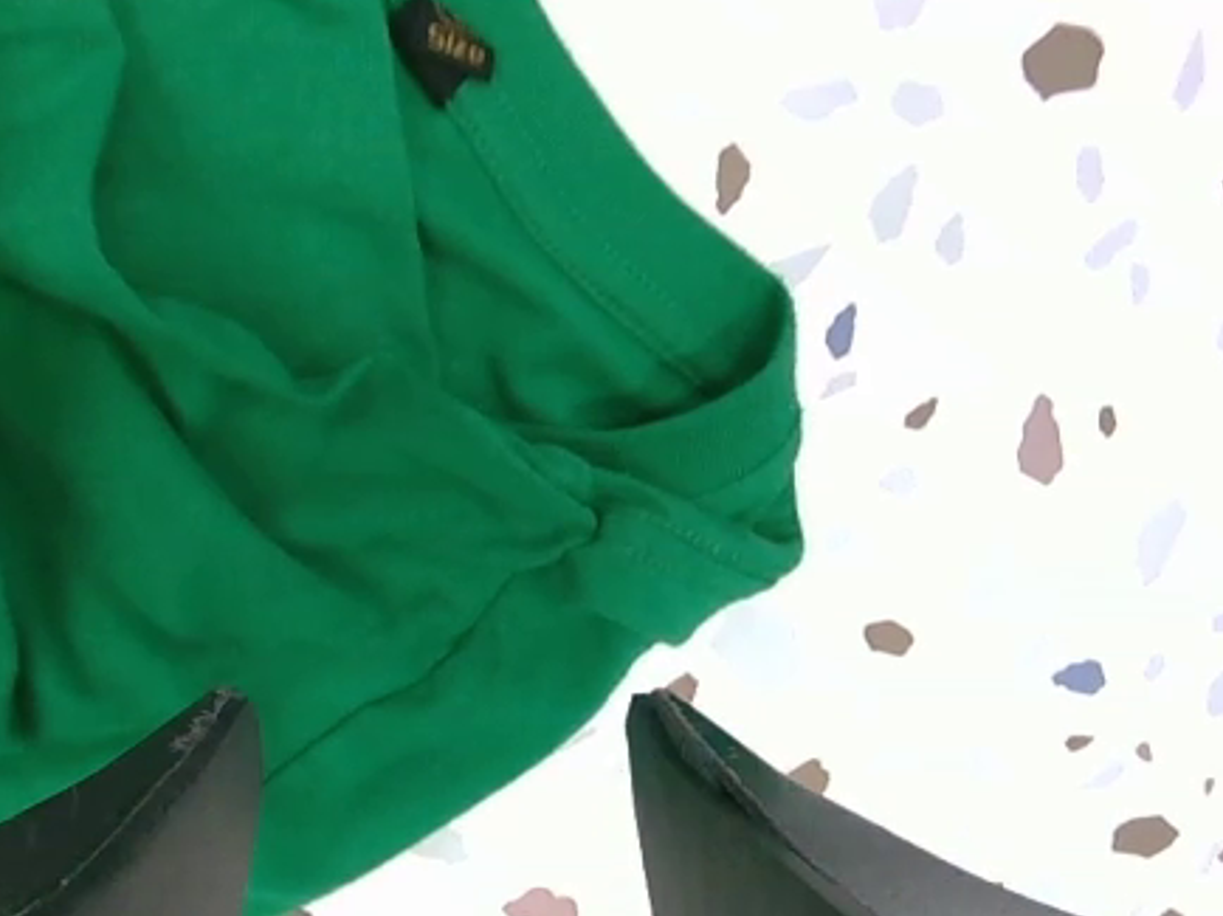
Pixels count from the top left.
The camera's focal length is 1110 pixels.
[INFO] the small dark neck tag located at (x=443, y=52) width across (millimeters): 16
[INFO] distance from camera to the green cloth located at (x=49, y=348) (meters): 0.19
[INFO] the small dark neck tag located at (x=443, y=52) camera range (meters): 0.19
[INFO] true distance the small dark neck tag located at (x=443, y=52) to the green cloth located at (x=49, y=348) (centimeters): 9
